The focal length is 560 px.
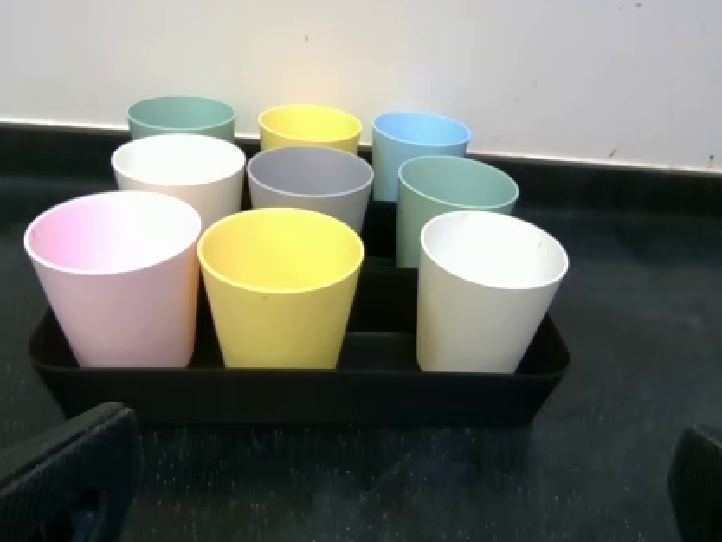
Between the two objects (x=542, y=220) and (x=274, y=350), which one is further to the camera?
(x=542, y=220)

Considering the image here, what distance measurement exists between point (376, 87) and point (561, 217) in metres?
0.22

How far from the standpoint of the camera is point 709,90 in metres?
0.49

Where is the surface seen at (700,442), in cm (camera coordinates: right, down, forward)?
(5.4, 2.7, 8.7)

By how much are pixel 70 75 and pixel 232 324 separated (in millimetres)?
360

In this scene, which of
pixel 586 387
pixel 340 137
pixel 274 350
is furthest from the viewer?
pixel 340 137

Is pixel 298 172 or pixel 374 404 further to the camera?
pixel 298 172

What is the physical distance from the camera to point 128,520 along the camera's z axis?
24.3cm

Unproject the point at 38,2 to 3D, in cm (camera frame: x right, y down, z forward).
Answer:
(-26.3, -22.0, 46.6)

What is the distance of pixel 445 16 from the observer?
0.47m

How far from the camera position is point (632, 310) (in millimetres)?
412

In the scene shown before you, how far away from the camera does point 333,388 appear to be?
0.914ft

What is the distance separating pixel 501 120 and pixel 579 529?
363mm

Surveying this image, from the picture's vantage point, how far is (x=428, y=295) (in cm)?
28.9

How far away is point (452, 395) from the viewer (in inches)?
11.32

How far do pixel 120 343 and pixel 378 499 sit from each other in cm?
14.3

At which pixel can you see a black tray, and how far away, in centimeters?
[302, 388], 27.7 centimeters

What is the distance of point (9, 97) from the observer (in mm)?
505
